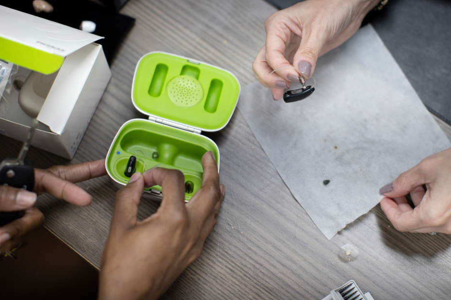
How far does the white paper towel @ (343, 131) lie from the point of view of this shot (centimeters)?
41.1 cm

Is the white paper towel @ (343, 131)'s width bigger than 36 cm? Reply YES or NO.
NO

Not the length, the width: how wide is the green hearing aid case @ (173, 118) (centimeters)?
8.9 cm

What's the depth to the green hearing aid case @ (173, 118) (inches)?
14.8 in

